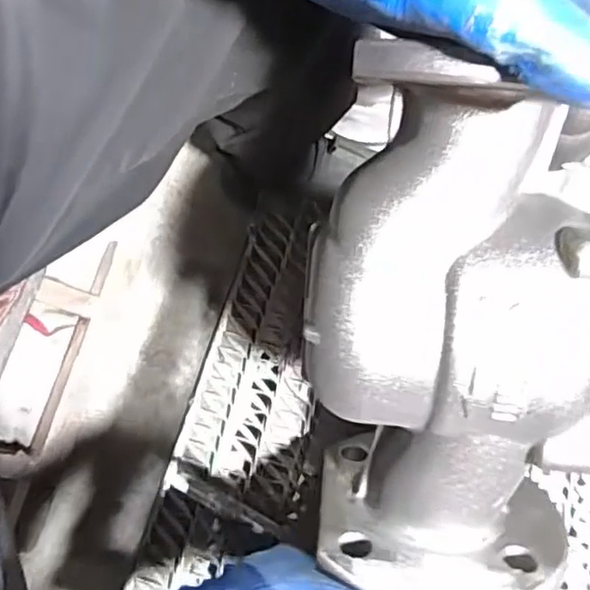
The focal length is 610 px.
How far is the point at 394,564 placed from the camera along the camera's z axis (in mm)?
326

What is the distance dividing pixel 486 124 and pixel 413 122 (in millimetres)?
35

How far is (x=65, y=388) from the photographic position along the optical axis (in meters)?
0.65

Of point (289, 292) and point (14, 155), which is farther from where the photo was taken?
point (289, 292)

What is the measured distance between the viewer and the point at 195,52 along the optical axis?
317mm

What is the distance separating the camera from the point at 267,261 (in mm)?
486

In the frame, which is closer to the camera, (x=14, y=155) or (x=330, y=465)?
(x=14, y=155)

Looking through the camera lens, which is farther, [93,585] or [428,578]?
[93,585]

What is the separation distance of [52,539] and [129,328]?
0.720 feet

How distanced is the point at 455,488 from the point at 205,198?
1.601 ft

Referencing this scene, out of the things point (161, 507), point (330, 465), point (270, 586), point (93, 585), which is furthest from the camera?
point (93, 585)

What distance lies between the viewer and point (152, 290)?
684mm

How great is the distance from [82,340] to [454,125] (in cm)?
50.2

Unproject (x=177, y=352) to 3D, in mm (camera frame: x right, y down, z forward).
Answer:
(-129, 63, 683)

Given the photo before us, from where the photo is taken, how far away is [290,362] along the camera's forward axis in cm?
47.5

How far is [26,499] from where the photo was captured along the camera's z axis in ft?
2.06

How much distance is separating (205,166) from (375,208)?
0.47 m

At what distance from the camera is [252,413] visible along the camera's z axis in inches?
18.44

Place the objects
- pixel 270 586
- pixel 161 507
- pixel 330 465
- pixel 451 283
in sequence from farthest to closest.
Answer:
pixel 161 507
pixel 330 465
pixel 270 586
pixel 451 283

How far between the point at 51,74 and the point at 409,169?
18.5 cm

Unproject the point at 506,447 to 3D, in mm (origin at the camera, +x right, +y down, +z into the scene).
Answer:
(104, 74, 300)

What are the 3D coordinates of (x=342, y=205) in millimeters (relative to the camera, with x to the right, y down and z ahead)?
(24, -45, 300)

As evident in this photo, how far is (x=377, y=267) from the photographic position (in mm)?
304
